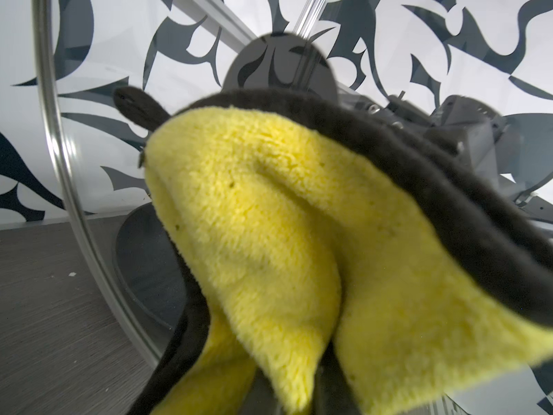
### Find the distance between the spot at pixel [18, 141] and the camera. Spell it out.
three hundred forty-eight millimetres

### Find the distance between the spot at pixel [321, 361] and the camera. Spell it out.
sixty-three millimetres

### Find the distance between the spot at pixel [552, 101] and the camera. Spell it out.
three hundred ninety-seven millimetres

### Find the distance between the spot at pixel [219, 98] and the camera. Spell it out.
sixty-one millimetres

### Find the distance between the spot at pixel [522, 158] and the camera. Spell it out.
four hundred twenty-one millimetres

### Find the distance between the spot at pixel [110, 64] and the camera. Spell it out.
three hundred seventy-four millimetres

